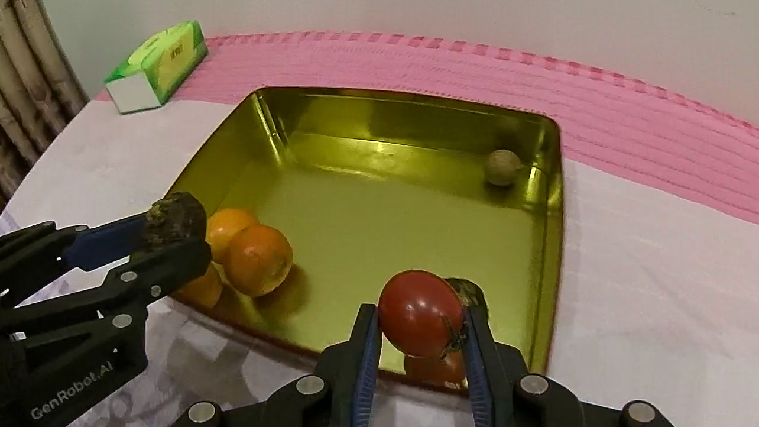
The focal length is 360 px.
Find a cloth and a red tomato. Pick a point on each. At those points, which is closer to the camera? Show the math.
Cloth: pixel (716, 297), depth ≈ 18.7 cm
Red tomato: pixel (420, 310), depth ≈ 10.8 cm
Depths: 10.8 < 18.7
Closer: red tomato
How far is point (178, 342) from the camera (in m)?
0.188
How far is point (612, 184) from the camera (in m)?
0.250
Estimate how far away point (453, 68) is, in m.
0.345
